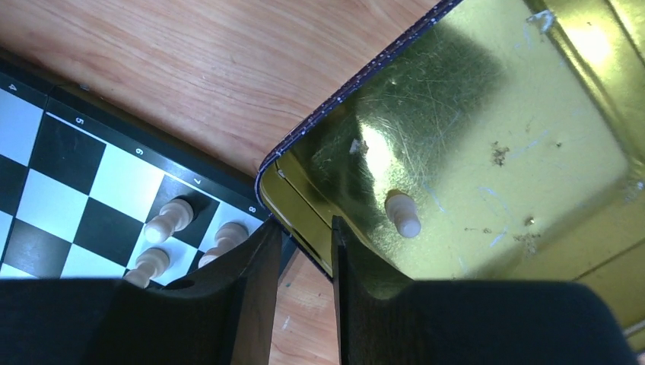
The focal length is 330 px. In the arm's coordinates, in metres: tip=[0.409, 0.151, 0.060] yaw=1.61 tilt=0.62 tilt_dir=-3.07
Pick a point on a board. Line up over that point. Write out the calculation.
Board: at (93, 174)
Where the gripper would land: (309, 207)
Offset right in the image: about -0.111 m
Offset up in the image: about 0.017 m
Image right, in the arm's axes = (cos(yaw), sin(yaw)) = (cos(1.61), sin(1.61)) = (-0.039, 0.999)
Image up, in the arm's axes = (-sin(yaw), cos(yaw)) = (-0.999, -0.039)
Move = offset right * image right + offset up * image up = -0.111 * (-0.039, 0.999) + 0.017 * (-0.999, -0.039) = (-0.013, -0.112) m
Goal = tip + move = (0.409, 0.151) + (-0.013, -0.112) = (0.396, 0.039) m
Length of the move = sqrt((-0.013)^2 + (-0.112)^2) = 0.113 m
Lined up before moving (within 0.02 m)? 0.113 >= 0.02, so no
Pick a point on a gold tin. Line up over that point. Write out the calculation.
Gold tin: at (494, 125)
Where the gripper would land: (309, 207)
Offset right in the image: about 0.093 m
Offset up in the image: about 0.043 m
Image right, in the arm's axes = (cos(yaw), sin(yaw)) = (cos(1.61), sin(1.61)) = (-0.039, 0.999)
Image up, in the arm's axes = (-sin(yaw), cos(yaw)) = (-0.999, -0.039)
Move = offset right * image right + offset up * image up = 0.093 * (-0.039, 0.999) + 0.043 * (-0.999, -0.039) = (-0.047, 0.091) m
Goal = tip + move = (0.409, 0.151) + (-0.047, 0.091) = (0.362, 0.242) m
Length of the move = sqrt((-0.047)^2 + 0.091^2) = 0.102 m
Lined up before moving (within 0.02 m)? 0.102 >= 0.02, so no
